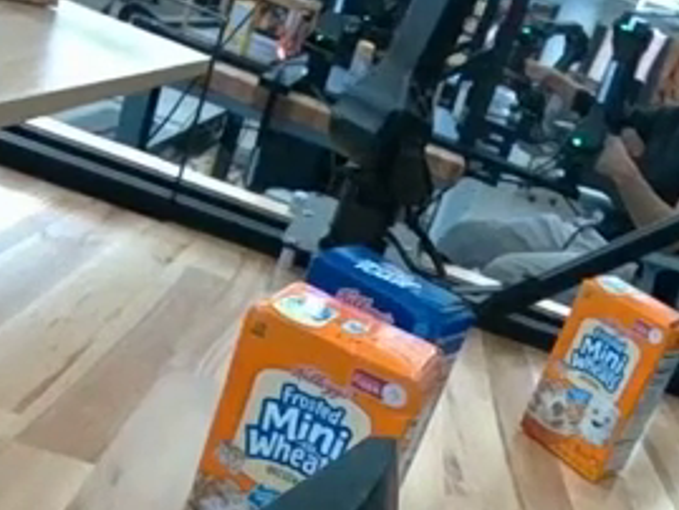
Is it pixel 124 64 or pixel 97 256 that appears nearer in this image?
pixel 124 64

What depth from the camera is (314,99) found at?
182.8cm

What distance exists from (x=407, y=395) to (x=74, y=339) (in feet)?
0.891

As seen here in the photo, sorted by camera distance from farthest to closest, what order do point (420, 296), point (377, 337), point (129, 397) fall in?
point (129, 397) → point (420, 296) → point (377, 337)

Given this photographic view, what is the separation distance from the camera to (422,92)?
0.722 m

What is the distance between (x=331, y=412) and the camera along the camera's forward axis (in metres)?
0.316

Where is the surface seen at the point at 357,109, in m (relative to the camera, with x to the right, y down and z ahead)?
(0.018, -0.123, 0.723)

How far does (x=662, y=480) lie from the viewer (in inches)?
22.50

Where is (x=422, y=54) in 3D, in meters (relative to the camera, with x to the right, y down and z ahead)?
(0.073, -0.169, 0.709)

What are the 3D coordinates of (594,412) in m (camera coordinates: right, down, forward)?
(0.175, 0.108, 0.537)

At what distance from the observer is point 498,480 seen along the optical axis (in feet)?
1.638

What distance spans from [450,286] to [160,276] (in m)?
0.277

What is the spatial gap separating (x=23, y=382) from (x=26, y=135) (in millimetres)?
398

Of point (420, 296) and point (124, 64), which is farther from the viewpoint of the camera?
point (124, 64)

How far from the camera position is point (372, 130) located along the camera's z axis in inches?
27.76

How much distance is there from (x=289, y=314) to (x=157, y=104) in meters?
1.579

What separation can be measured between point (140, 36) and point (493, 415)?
0.394 meters

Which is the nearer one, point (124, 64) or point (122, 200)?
point (124, 64)

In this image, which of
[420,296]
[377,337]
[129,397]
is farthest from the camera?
[129,397]

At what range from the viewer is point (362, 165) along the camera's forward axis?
2.392ft

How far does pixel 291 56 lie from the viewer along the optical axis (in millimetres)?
2000

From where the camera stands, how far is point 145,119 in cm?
177.9

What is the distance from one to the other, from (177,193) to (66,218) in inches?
4.70
